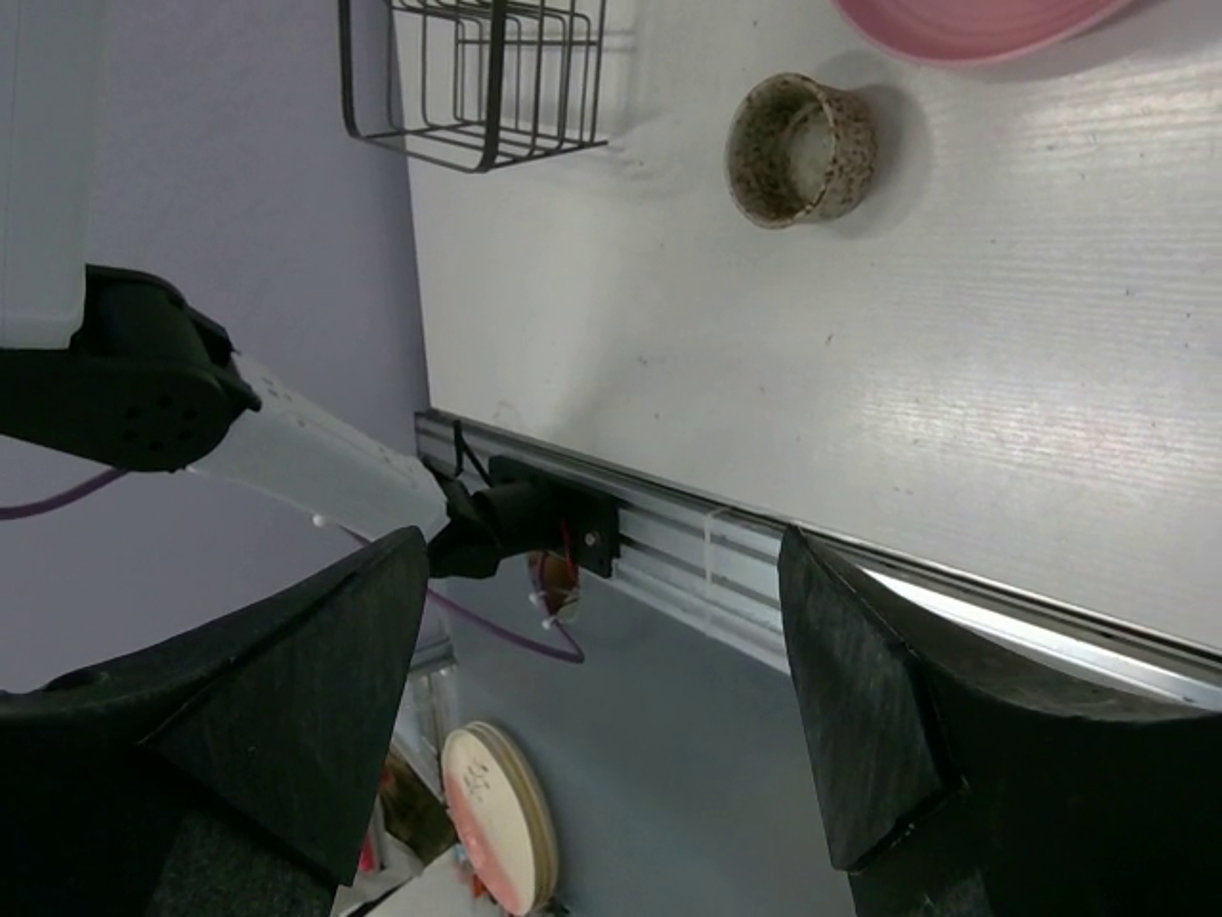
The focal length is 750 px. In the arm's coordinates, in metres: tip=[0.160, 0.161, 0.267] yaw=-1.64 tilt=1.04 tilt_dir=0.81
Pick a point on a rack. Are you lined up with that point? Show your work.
Rack: at (499, 86)
Where the gripper would land, going straight down: (1138, 385)
Error right in the picture ≈ -0.313 m
Error up in the picture ≈ 0.140 m
Picture right, in the arm's axes = (cos(yaw), sin(yaw)) = (cos(-1.64), sin(-1.64)) = (-0.069, -0.998)
Picture up, in the arm's axes = (-sin(yaw), cos(yaw)) = (0.998, -0.069)
Move = error right × picture right + error up × picture up = -0.313 × (-0.069, -0.998) + 0.140 × (0.998, -0.069) = (0.161, 0.303) m
Goal = tip + move = (0.160, 0.161) + (0.161, 0.303) = (0.321, 0.464) m
Length of the move = √(0.161² + 0.303²) = 0.343 m
Lined up (within 0.02 m)? 0.343 ≥ 0.02, so no
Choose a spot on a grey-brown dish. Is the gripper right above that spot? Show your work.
Grey-brown dish: at (804, 144)
Where the gripper would land, going straight down: (1138, 385)
Error right in the picture ≈ -0.171 m
Error up in the picture ≈ 0.102 m
Picture right, in the arm's axes = (cos(yaw), sin(yaw)) = (cos(-1.64), sin(-1.64)) = (-0.069, -0.998)
Picture up, in the arm's axes = (-sin(yaw), cos(yaw)) = (0.998, -0.069)
Move = error right × picture right + error up × picture up = -0.171 × (-0.069, -0.998) + 0.102 × (0.998, -0.069) = (0.114, 0.164) m
Goal = tip + move = (0.160, 0.161) + (0.114, 0.164) = (0.274, 0.325) m
Length of the move = √(0.114² + 0.164²) = 0.200 m
Lined up (within 0.02 m)? 0.200 ≥ 0.02, so no
